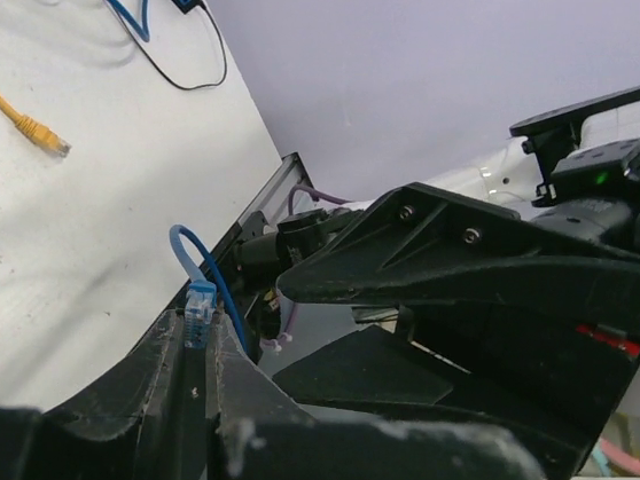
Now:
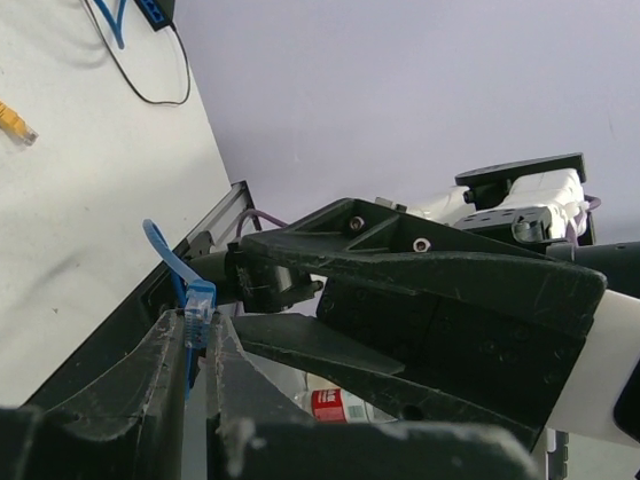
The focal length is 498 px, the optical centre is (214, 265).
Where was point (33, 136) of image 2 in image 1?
[67, 148]
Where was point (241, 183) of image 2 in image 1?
[292, 155]
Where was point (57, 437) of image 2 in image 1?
on the gripper
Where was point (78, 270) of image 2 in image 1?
[127, 271]
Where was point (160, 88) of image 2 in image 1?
[194, 72]
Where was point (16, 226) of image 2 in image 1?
[61, 237]
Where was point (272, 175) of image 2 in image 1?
[324, 143]
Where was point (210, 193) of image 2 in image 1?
[260, 170]
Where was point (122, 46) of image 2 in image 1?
[147, 38]
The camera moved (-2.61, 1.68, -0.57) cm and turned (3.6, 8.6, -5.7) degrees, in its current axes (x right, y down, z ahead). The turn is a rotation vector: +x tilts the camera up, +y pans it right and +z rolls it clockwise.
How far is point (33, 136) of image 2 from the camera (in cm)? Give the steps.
In image 1: (67, 148)
Lens distortion: small
Corrected for the turn = (67, 148) rotated by (-3.6, -8.6, 5.7) degrees = (-4, 157)
Shift in x = -4 - 33 = -37 px
Pixels from centre = -4 - 214 = -218 px
Depth = (focal length * move right - pixels from centre * move ahead) / shift = (498 * (-2.61) - (-218) * (-0.57)) / (-37) = (-1299.78 - 124.26) / (-37) = -1424.04 / (-37) = 38.5 cm
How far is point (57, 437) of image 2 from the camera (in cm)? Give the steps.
In image 1: it moves with the camera, so can't triangulate
Depth ≈ 4.0 cm
